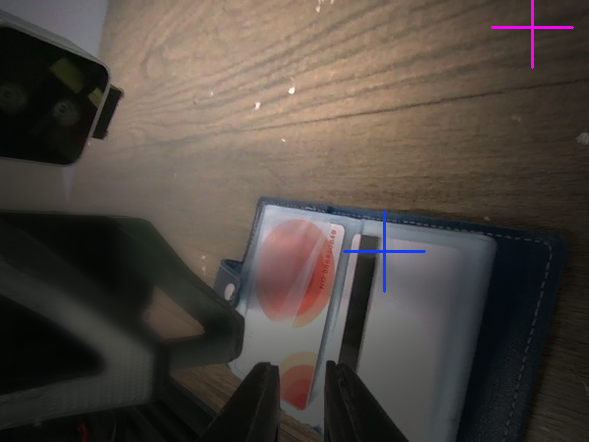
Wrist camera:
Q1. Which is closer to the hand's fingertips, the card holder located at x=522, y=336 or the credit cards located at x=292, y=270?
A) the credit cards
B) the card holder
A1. B

